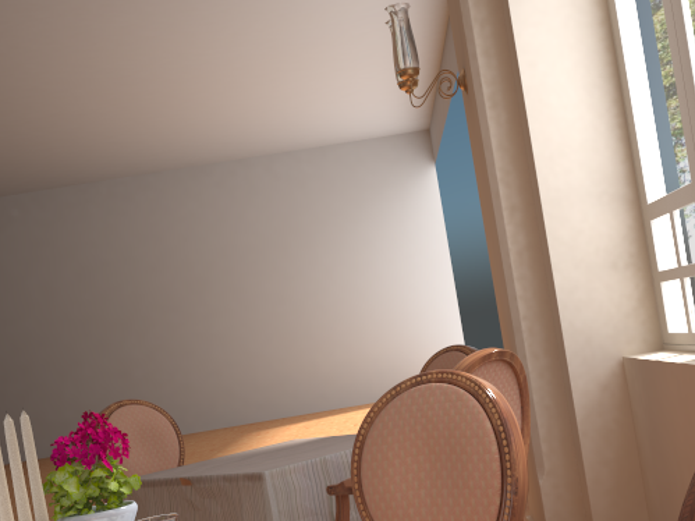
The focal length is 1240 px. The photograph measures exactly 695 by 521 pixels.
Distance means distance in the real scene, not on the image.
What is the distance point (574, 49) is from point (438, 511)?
2482 mm

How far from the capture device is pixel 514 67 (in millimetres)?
4526

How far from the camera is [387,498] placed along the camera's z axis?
7.94 feet

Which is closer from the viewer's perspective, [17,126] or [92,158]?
[17,126]

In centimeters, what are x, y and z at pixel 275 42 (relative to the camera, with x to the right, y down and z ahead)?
(-69, -212, 1236)

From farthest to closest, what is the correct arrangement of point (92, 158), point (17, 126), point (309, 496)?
1. point (92, 158)
2. point (17, 126)
3. point (309, 496)

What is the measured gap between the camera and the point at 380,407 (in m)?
2.48

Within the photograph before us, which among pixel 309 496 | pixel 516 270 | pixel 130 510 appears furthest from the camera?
pixel 516 270

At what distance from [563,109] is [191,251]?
15054mm

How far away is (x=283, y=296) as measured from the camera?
19.0 metres

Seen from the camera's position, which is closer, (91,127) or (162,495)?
(162,495)

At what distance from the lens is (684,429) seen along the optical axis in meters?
3.52

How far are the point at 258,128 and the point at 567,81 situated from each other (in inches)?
499

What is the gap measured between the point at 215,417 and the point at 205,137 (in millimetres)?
4531

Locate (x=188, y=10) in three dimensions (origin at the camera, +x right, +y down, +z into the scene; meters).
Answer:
(-1.33, -2.11, 10.82)

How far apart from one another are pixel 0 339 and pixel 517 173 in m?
15.8

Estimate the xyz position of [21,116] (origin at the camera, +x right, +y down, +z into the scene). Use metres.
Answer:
(-3.53, -1.55, 13.95)

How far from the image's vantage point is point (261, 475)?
11.9ft

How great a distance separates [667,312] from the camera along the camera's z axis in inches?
166

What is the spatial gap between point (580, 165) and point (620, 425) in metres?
0.94

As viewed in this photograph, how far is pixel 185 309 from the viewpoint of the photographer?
1908 centimetres

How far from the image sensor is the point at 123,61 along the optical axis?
482 inches
